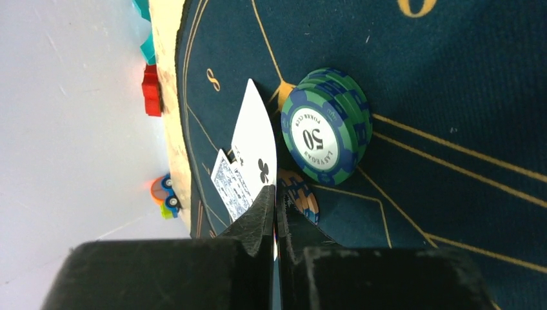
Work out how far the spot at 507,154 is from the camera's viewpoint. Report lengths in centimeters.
7.2 centimeters

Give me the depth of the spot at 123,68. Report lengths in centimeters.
35.9 centimeters

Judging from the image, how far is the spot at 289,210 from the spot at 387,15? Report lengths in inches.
2.9 inches

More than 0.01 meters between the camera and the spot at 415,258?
yes

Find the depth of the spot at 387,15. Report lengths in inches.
3.2 inches

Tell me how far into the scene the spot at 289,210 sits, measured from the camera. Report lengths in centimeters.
10.9 centimeters

